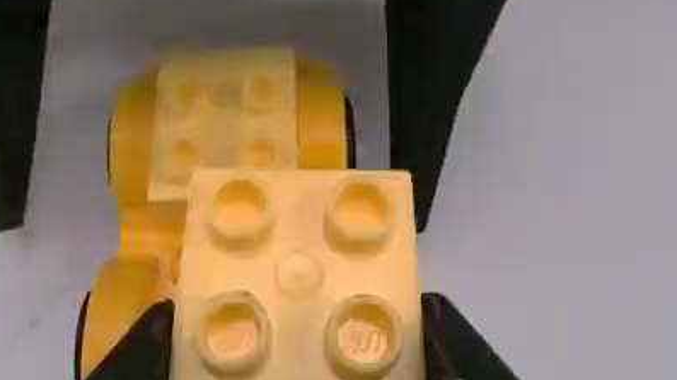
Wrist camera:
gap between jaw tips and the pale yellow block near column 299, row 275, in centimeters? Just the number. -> 1.3
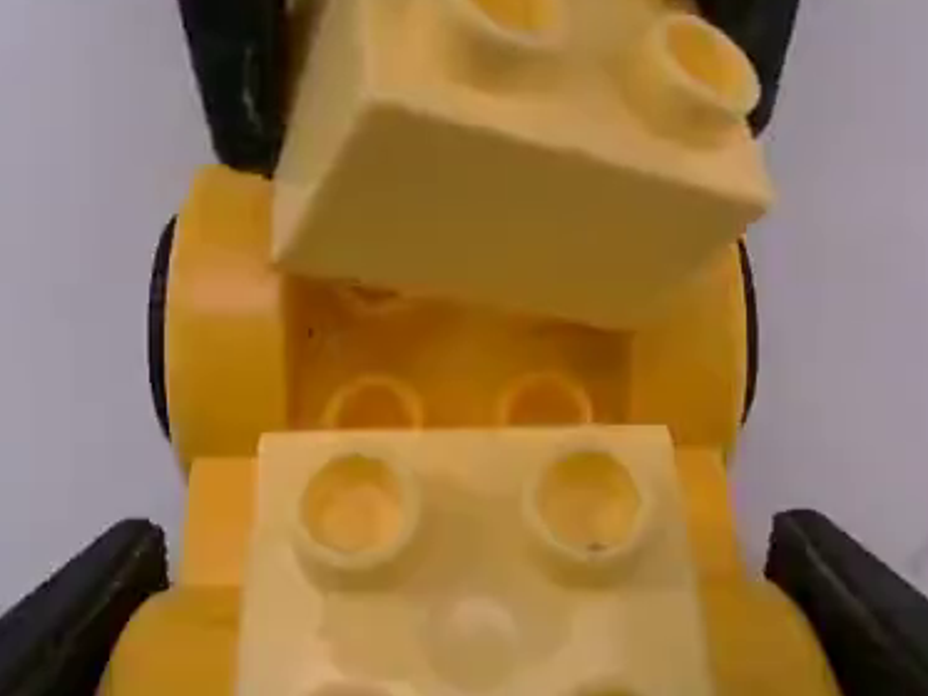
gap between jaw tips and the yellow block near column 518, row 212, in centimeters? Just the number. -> 4.3
